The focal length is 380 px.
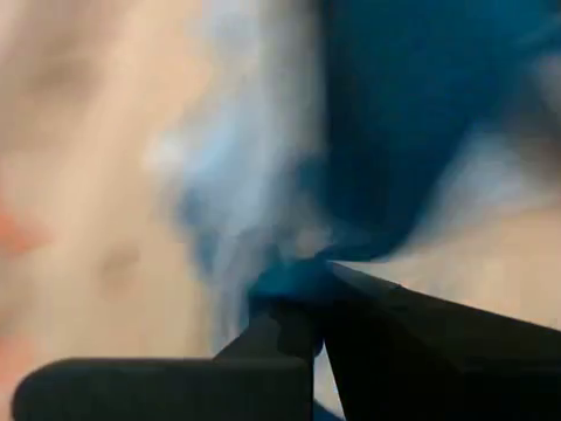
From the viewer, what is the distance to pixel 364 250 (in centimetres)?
23.3

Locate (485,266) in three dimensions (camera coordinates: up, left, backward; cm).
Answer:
(-3.6, -13.2, -24.2)

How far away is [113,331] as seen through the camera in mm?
199

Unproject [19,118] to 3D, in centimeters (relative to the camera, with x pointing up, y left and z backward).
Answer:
(5.6, 15.9, -22.8)

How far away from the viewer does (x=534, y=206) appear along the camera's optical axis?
0.26m

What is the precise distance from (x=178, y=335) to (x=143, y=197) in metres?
0.08

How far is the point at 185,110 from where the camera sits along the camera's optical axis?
24.6 cm

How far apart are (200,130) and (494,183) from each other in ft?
0.67

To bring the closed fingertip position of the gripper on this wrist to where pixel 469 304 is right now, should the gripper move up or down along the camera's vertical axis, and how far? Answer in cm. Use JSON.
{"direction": "down", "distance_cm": 3.9}

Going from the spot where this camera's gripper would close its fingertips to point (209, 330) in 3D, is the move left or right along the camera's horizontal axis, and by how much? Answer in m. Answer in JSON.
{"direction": "left", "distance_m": 0.049}

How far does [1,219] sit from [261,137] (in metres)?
0.16

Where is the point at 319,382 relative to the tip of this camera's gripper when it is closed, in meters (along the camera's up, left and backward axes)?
(-0.075, -0.011, -0.097)

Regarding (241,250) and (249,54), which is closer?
(241,250)

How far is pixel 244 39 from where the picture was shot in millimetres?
270

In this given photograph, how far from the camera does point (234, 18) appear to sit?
275mm

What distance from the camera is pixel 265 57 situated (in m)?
0.27

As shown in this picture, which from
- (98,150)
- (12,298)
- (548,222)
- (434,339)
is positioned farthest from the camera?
(548,222)

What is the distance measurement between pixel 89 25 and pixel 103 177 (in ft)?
0.37

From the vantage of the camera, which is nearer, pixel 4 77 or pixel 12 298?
pixel 12 298

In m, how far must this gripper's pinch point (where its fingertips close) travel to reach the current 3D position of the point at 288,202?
0.13

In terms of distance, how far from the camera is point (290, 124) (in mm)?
253

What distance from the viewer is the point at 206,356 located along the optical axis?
0.663 ft

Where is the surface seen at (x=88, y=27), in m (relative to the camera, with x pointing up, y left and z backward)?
(0.124, 0.131, -0.255)

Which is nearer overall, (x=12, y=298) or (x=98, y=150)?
(x=12, y=298)

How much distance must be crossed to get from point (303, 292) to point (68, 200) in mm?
186

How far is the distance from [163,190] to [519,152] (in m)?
0.25

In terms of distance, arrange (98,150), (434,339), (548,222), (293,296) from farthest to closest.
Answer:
(548,222)
(98,150)
(293,296)
(434,339)
